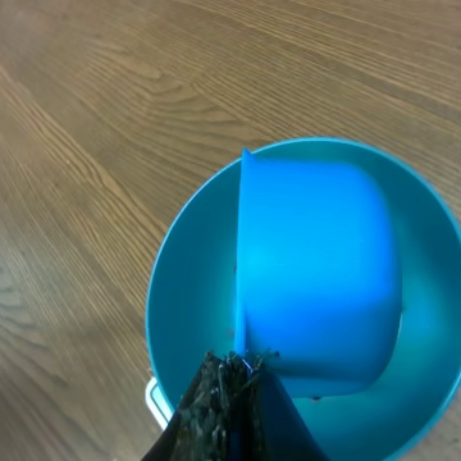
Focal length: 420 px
<question>Determine the left-right offset of the bowl located at (388, 414) from the fingertips.</question>
<answer>Close to 6.8 cm to the right.</answer>
<question>How far ahead of the fingertips is the bowl located at (388, 414), measured along the gripper's pointing direction?</question>
<answer>7.4 cm or so.</answer>
<question>As the gripper's camera sees it, which way, up or down, to aim at the bowl located at (388, 414)?</question>
<answer>Down, in the image.</answer>
